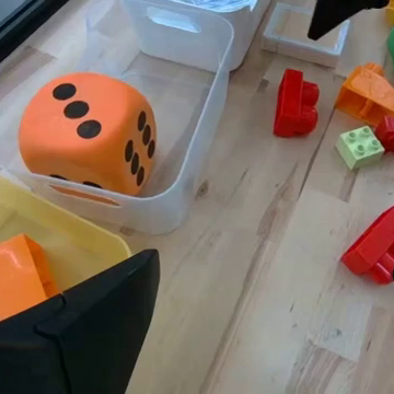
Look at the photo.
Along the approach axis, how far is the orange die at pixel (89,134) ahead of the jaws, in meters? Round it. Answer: 0.15 m
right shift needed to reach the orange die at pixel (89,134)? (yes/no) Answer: no
